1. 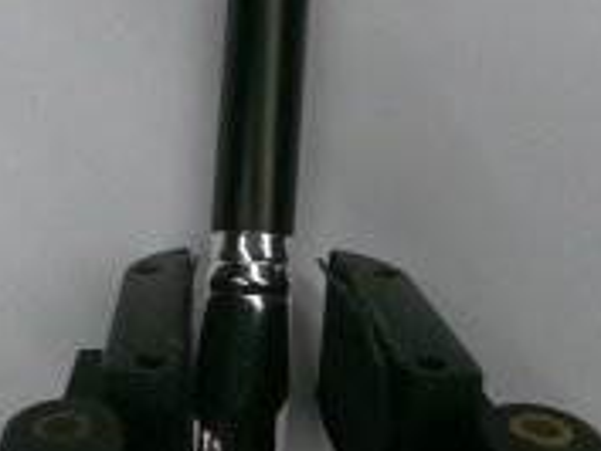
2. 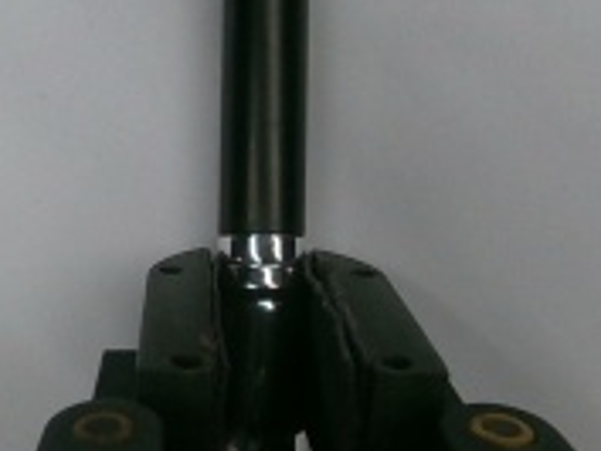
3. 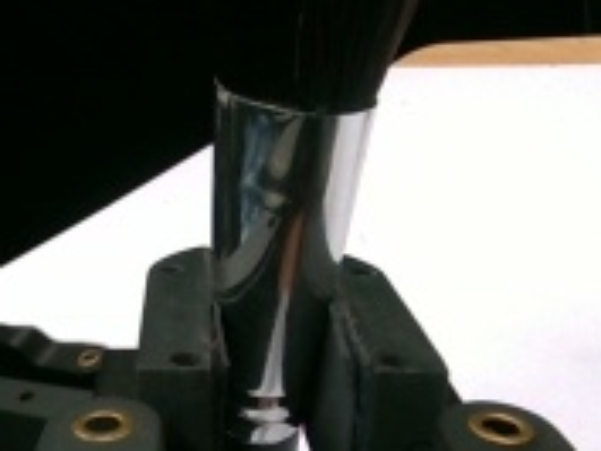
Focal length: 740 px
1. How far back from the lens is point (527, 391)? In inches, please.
10
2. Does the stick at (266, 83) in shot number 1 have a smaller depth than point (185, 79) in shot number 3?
Yes
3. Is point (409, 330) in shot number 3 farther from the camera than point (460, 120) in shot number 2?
No
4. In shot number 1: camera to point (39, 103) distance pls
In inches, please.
4
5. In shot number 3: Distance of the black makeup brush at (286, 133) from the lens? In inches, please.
3
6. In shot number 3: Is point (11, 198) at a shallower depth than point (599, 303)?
No
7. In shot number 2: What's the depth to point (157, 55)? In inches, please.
4
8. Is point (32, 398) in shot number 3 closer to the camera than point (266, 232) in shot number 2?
No
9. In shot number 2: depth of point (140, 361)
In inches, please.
3
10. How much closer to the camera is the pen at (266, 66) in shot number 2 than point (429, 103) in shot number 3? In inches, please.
17
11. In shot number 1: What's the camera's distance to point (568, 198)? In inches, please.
5
